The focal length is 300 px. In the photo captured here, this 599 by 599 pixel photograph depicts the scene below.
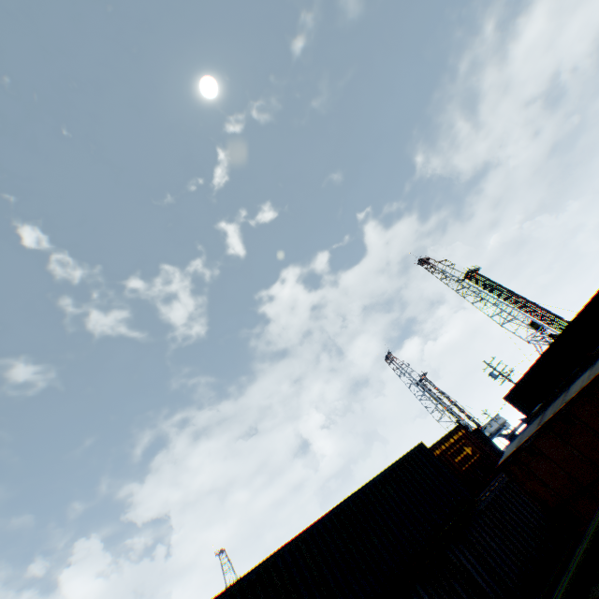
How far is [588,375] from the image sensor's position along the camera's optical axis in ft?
27.9

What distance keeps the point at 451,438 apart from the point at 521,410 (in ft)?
37.8

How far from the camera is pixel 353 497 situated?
11.8 meters

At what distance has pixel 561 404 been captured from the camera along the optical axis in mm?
8883

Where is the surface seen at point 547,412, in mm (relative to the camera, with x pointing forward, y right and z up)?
(9609, 7973, -3619)

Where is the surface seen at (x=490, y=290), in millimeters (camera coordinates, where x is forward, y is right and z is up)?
(54062, 34549, 1605)

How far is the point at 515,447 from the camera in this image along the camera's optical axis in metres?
10.2

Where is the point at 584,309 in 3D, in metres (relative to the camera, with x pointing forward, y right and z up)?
(20.11, 19.14, -0.66)

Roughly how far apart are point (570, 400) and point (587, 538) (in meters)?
8.04

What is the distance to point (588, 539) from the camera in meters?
2.55

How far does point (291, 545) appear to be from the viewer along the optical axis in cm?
1026

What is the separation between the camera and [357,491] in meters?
12.0

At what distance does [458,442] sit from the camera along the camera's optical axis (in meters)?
17.7

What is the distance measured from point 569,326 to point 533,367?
13.7 feet

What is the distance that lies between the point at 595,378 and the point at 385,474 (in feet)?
27.3

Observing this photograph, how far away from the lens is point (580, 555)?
2.44 meters
